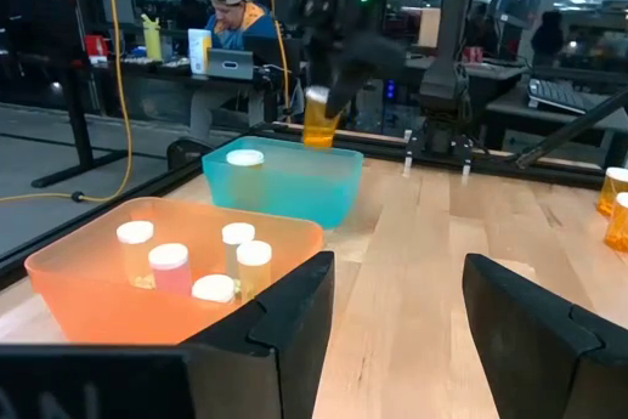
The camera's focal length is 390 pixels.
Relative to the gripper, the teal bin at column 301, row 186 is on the left.
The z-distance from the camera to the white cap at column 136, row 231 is 12.6 in.
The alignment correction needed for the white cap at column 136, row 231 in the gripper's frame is 7.8 in left and 2.9 in down.
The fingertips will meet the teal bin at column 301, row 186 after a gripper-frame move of 3.4 in left, 3.2 in down and 13.4 in forward.
